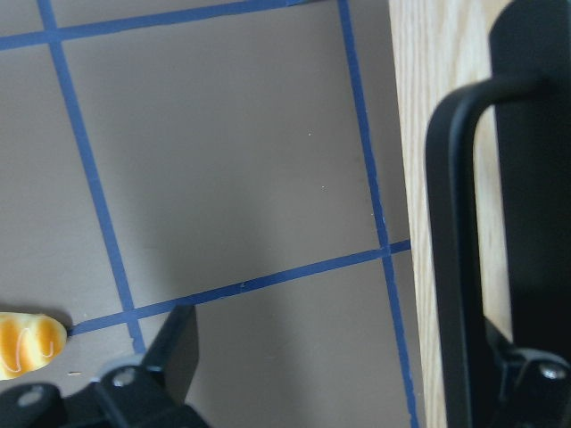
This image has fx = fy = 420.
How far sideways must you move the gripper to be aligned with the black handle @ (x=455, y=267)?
right 3 cm
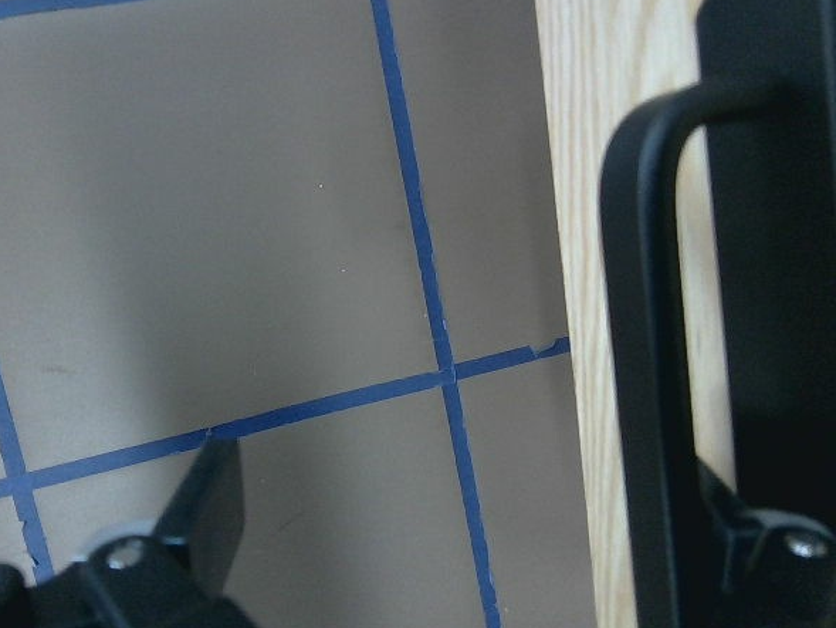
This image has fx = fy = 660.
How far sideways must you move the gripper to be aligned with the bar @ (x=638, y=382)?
right 3 cm
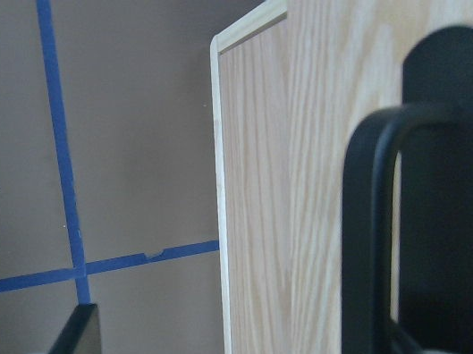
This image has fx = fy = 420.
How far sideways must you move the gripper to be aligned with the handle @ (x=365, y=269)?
right 4 cm
